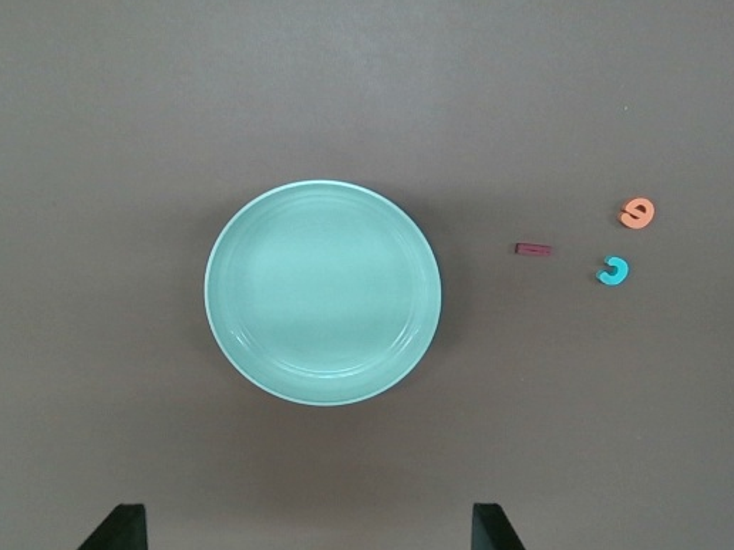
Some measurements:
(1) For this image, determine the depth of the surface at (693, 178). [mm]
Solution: About 465 millimeters
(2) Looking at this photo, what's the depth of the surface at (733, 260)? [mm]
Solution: About 484 millimeters
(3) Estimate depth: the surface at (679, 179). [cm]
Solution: About 46.5 centimeters
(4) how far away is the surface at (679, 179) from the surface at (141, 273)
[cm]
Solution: About 46.0 centimeters
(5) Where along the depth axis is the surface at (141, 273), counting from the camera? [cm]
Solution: About 47.4 centimeters
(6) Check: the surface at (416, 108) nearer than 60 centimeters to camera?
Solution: Yes
